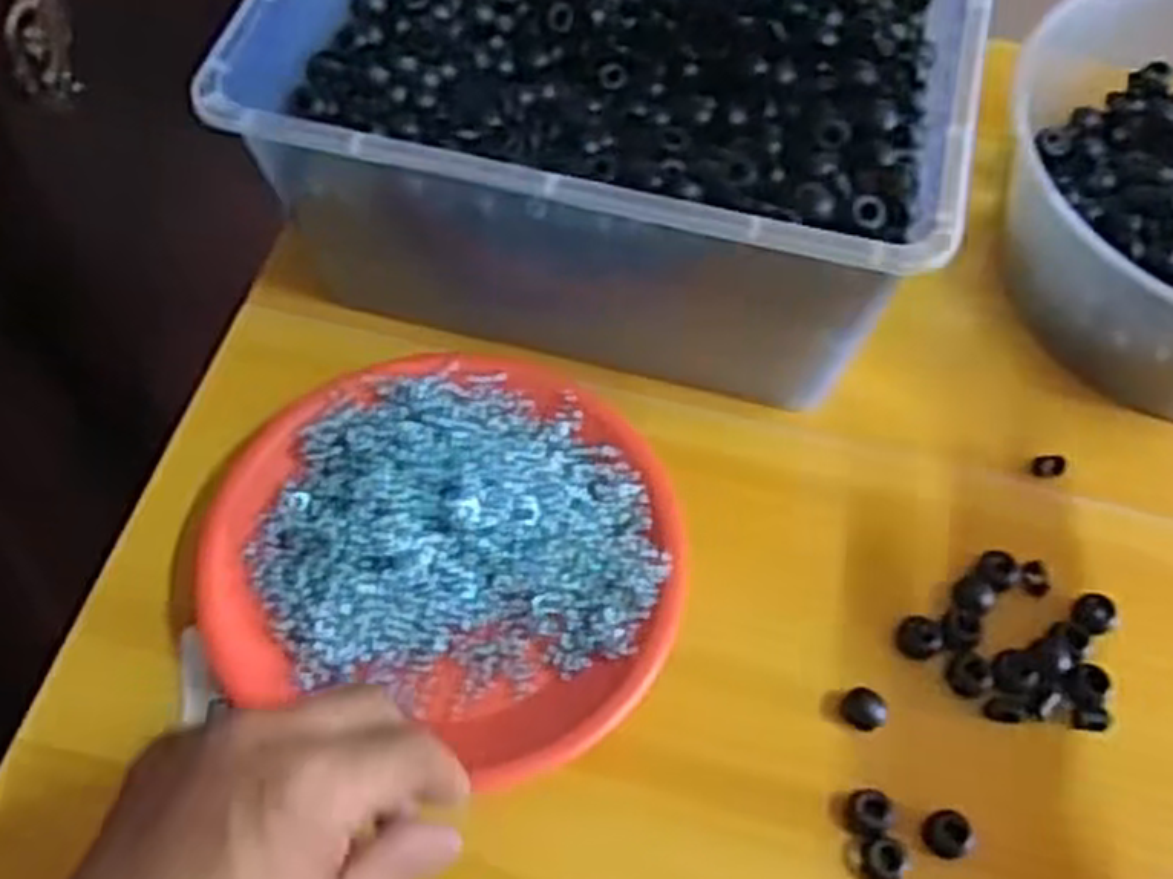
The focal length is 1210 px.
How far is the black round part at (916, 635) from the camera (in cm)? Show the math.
Opposite edges: (893, 638), (943, 638)
Real span ≈ 2.1 cm
Span in pixels = 943 - 893 = 50 px
Depth = focal length × real span / span in pixels = 1210 × 2.1 / 50 = 50.8 cm
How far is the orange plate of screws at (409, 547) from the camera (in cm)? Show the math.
Opposite edges: (194, 571), (685, 571)
Real span ≈ 21.1 cm
Span in pixels = 685 - 194 = 491 px
Depth = focal length × real span / span in pixels = 1210 × 21.1 / 491 = 52.0 cm
